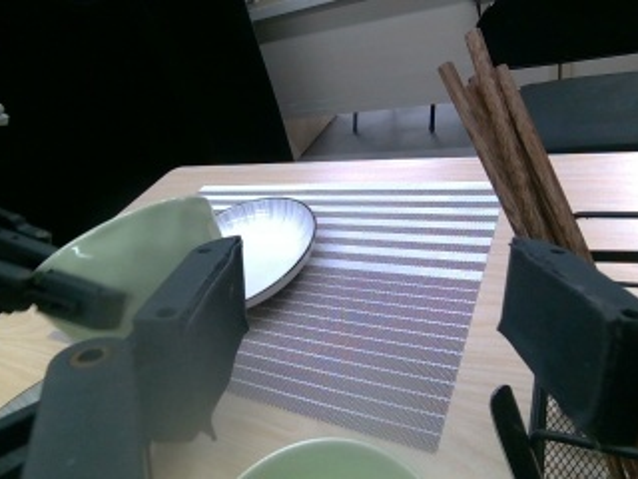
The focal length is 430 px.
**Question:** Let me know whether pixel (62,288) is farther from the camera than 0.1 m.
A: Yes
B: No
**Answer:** A: Yes

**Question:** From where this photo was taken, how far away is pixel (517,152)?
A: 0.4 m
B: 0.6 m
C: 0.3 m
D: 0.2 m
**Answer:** D: 0.2 m

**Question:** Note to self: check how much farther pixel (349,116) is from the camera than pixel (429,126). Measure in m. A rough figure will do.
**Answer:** 0.4 m.

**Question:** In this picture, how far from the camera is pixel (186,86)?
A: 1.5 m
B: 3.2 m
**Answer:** A: 1.5 m

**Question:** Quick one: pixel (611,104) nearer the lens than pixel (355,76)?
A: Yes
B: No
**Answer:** A: Yes

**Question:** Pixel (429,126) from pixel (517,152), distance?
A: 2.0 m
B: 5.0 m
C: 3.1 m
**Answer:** A: 2.0 m

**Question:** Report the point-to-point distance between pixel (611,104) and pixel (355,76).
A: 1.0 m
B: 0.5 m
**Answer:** A: 1.0 m

